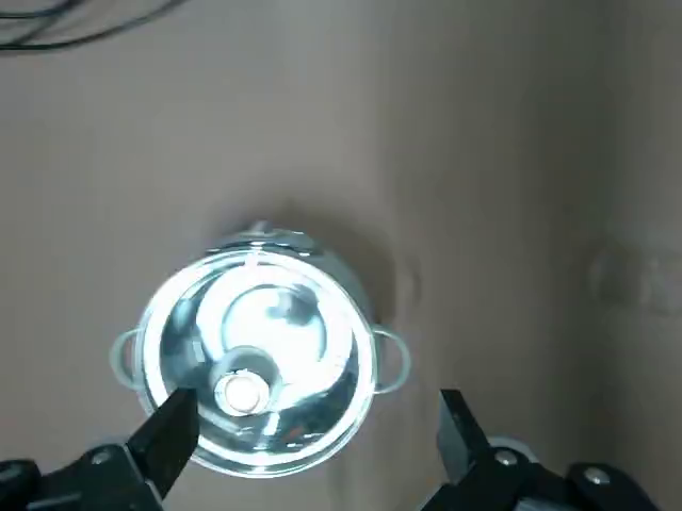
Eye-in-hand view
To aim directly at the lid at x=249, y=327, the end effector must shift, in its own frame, down.
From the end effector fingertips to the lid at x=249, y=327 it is 353 millimetres.
